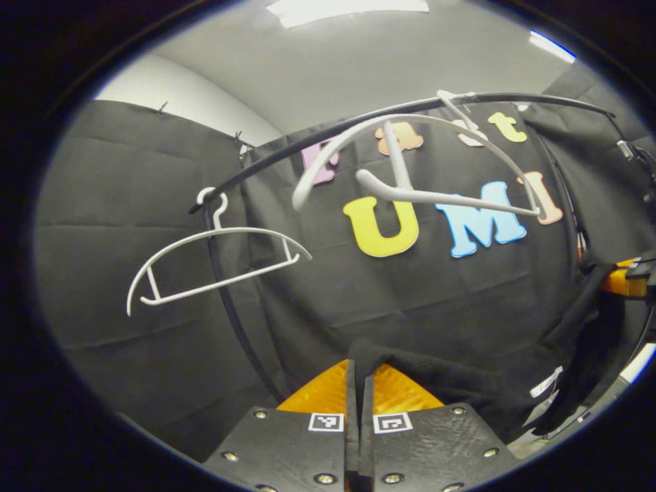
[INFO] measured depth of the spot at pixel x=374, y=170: 94.5 centimetres
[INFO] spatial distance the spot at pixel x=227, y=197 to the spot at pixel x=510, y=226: 133.8 centimetres
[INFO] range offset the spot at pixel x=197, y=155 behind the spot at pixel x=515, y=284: 29.2 centimetres
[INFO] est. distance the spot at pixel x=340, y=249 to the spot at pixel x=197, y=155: 92.4 centimetres
